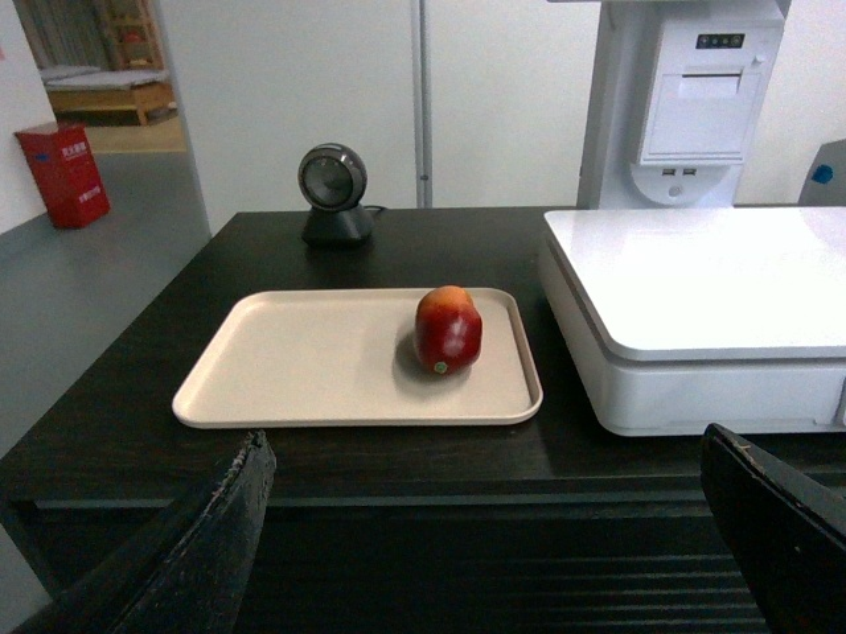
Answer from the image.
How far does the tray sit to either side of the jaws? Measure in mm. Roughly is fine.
left by 139
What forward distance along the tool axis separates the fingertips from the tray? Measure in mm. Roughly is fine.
342
